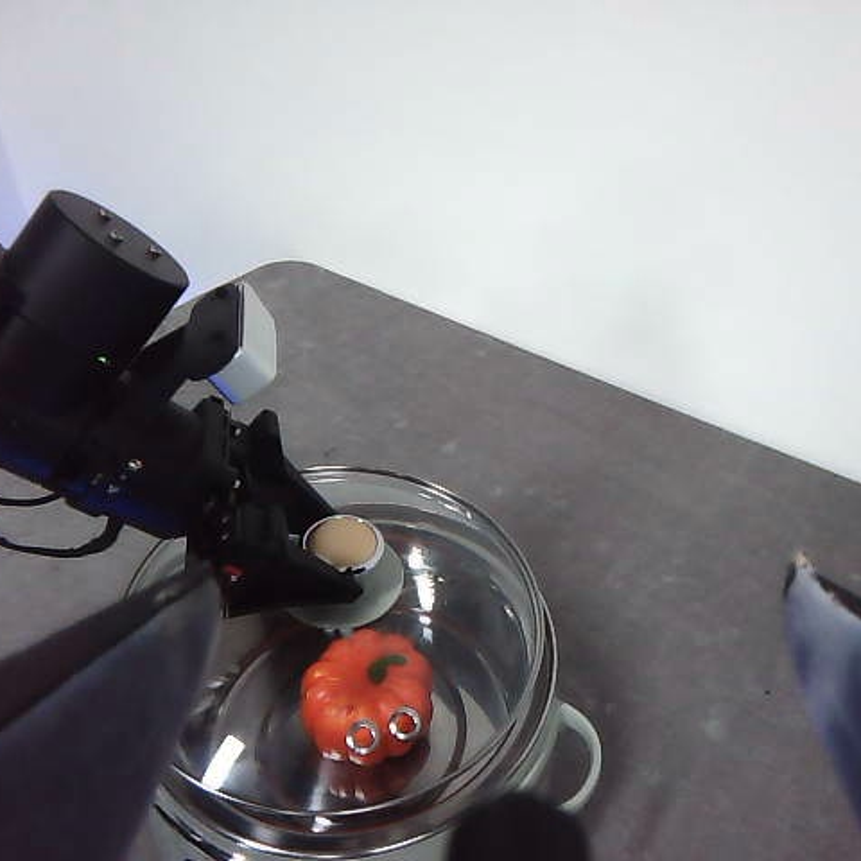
sideways + vertical offset from gripper axis to the pumpkin at column 368, row 707
(A) left: 3.2 inches, then down: 10.2 inches
(B) left: 3.2 inches, then up: 10.2 inches
(C) right: 3.2 inches, then up: 10.2 inches
(D) right: 3.2 inches, then down: 10.2 inches
=> A
Could you work out how far sideways the hand must move to line up with the pot at column 365, row 815?
(A) right: 2.7 inches
(B) left: 2.7 inches
=> B
remaining fingertip advance to the pumpkin at column 368, row 707?
(A) 6.0 inches
(B) 10.9 inches
=> B
